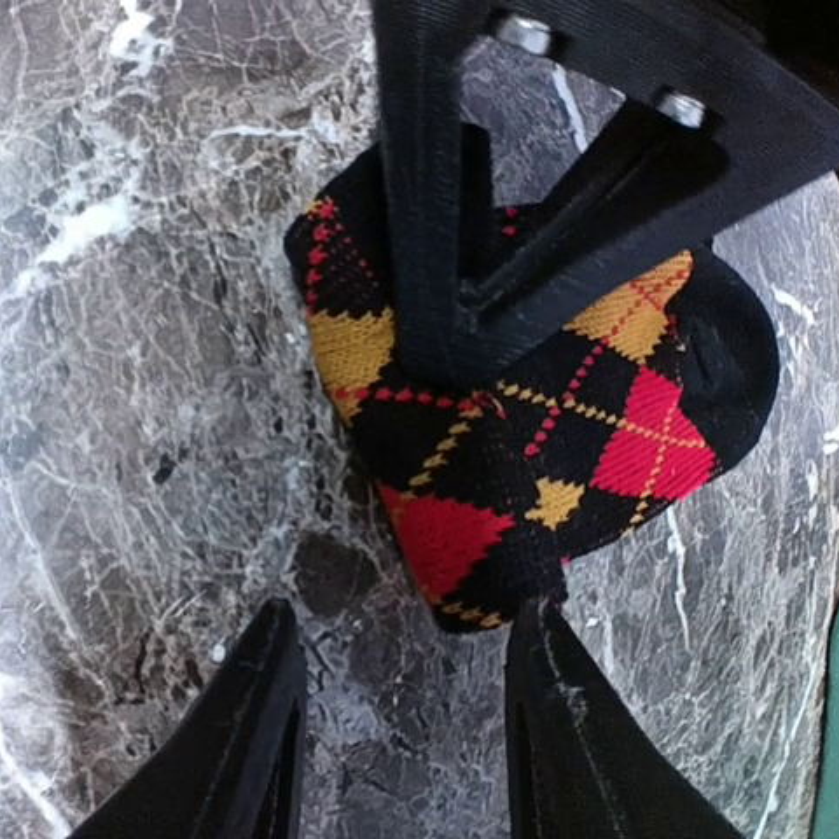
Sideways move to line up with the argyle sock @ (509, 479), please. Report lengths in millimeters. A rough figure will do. Right 17 millimeters
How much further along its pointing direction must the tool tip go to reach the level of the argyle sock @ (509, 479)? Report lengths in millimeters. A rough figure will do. 29 millimeters
